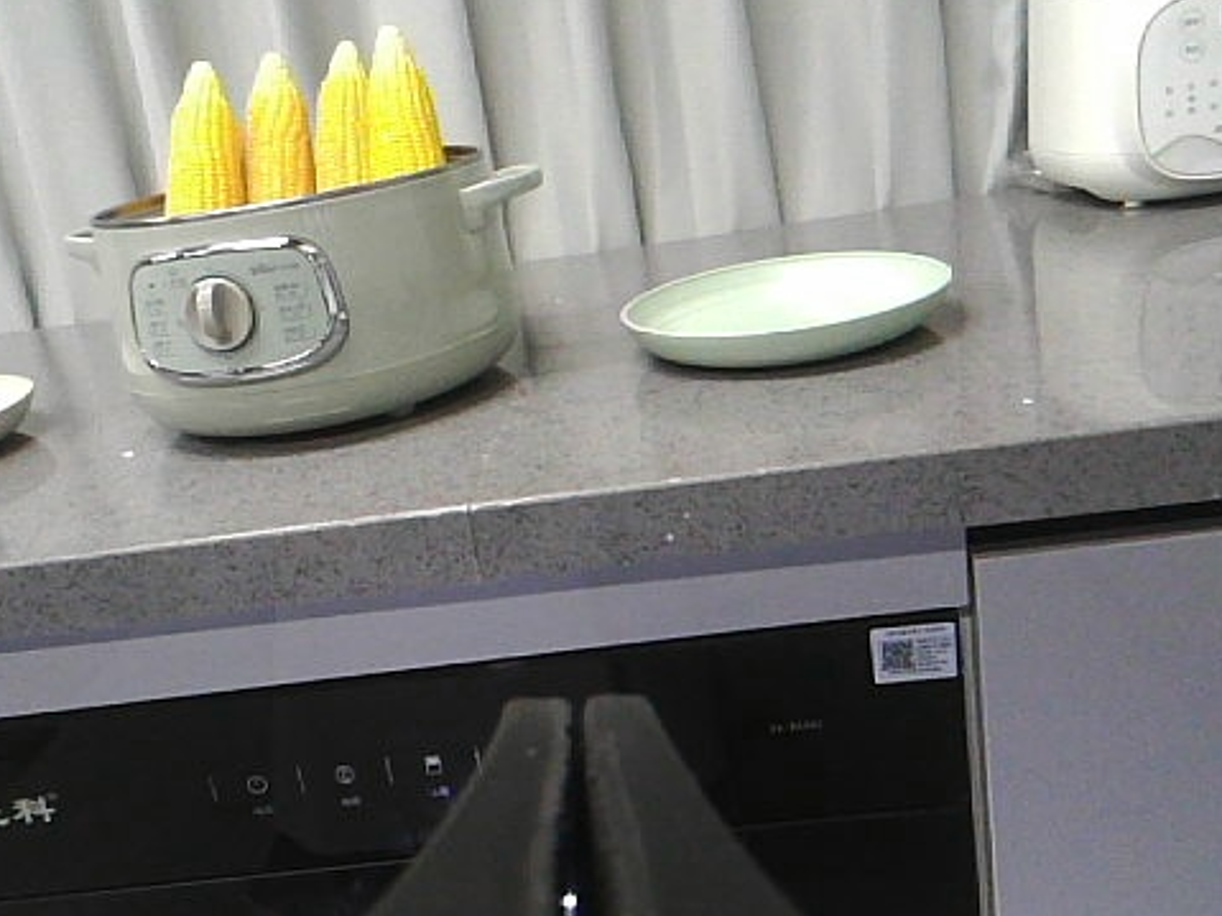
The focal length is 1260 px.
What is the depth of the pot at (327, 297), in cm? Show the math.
Physical size ≈ 22.7 cm
Edge pixels: (117, 331), (508, 268)
Apparent size = sqrt((508 - 117)^2 + (331 - 268)^2) = 396 px
Distance = focal length * physical size / apparent size = 1260 * 22.7 / 396 = 72.2 cm
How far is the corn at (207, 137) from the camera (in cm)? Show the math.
Physical size ≈ 4.4 cm
Edge pixels: (169, 137), (241, 137)
Apparent size = 241 - 169 = 72 px
Distance = focal length * physical size / apparent size = 1260 * 4.4 / 72 = 77.0 cm
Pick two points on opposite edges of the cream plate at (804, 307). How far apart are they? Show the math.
Physical size ≈ 17.7 cm
Edge pixels: (633, 332), (946, 288)
Apparent size = sqrt((946 - 633)^2 + (332 - 288)^2) = 316 px
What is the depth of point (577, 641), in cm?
62.1
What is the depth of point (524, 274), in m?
1.129
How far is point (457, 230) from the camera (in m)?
0.719
